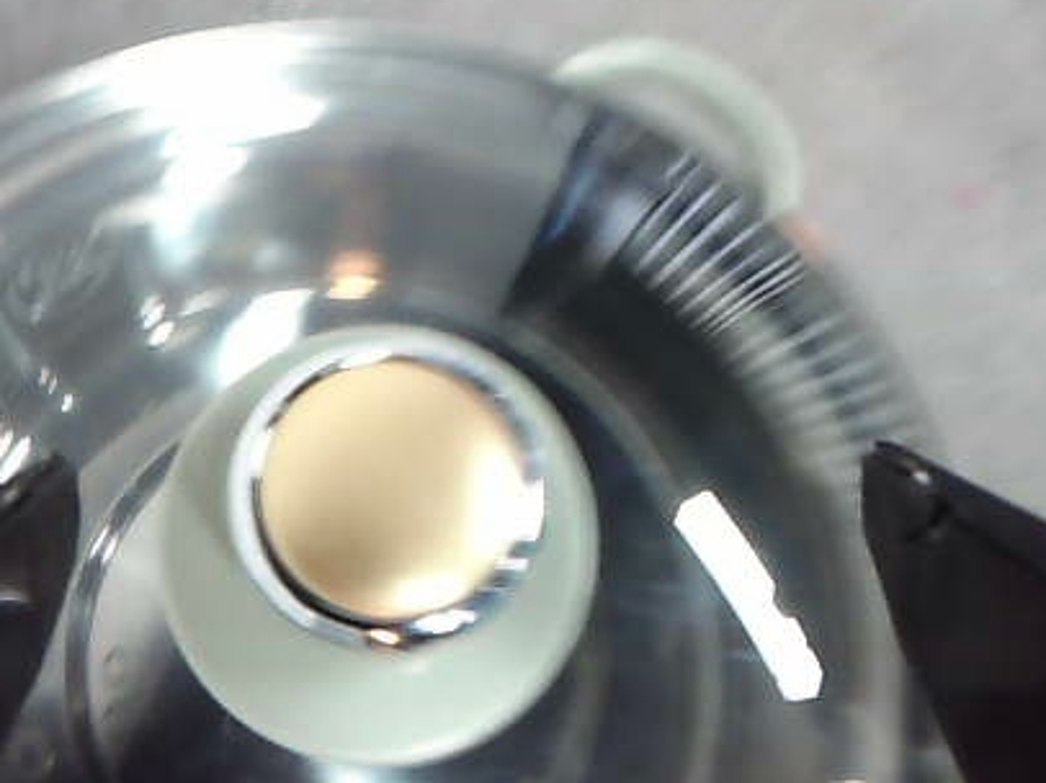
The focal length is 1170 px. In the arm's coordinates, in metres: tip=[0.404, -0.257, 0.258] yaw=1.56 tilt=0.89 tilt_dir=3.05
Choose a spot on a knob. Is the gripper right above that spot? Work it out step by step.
Knob: pixel (395, 534)
Going straight down, the gripper lands at: (444, 578)
Error right in the image ~ -0.007 m
Error up in the image ~ 0.006 m
Image right, in the arm's axes = (cos(yaw), sin(yaw)) = (cos(1.56), sin(1.56)) = (0.011, 1.000)
Image up, in the arm's axes = (-sin(yaw), cos(yaw)) = (-1.000, 0.011)
Move = error right * image right + error up * image up = -0.007 * (0.011, 1.000) + 0.006 * (-1.000, 0.011) = (-0.006, -0.007) m
Target = tip + move = (0.404, -0.257) + (-0.006, -0.007) = (0.398, -0.264) m
Length of the move = sqrt((-0.006)**2 + (-0.007)**2) = 0.009 m
Lined up (within 0.02 m)? 0.009 < 0.02, so yes
